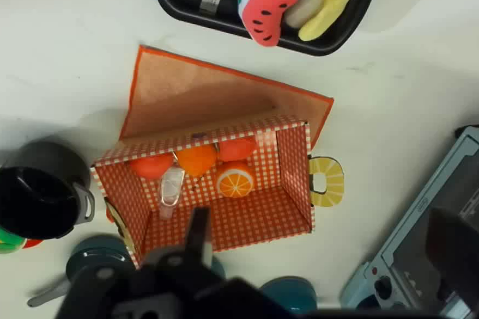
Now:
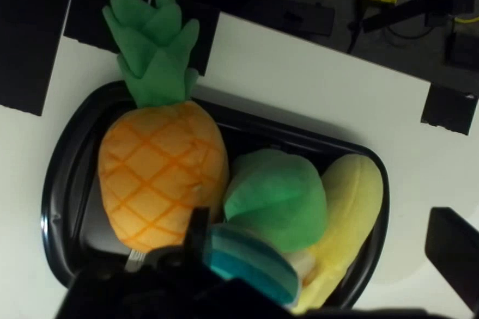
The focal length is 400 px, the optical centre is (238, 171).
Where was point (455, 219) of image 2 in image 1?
on the gripper
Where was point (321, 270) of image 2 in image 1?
[325, 5]
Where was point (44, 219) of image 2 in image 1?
out of view
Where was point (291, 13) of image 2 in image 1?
out of view
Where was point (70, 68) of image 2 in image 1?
out of view
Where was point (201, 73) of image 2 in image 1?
out of view
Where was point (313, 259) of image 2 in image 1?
out of view
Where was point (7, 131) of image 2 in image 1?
out of view
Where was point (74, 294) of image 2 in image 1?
on the gripper
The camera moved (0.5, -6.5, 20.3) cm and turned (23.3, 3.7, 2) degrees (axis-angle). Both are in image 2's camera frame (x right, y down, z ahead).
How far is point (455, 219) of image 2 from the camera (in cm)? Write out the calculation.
Match in image 1: it moves with the camera, so can't triangulate
Estimated depth ≈ 14.2 cm
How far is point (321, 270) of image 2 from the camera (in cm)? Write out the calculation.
Match in image 1: (325, 5)
Lens distortion: small
Corrected for the turn = (325, 5) rotated by (-23.3, -3.7, -2) degrees = (290, 175)
Disparity in y = 175 - 270 = -95 px
Pixels from centre = 175 - 171 = 4 px
Depth = (focal length × move down - pixels from centre × move ahead) / disparity = (400 × (-6.5) - 4 × 20.3) / (-95) = (-2600 - 81.2) / (-95) = -2681.2 / (-95) = 28.2 cm
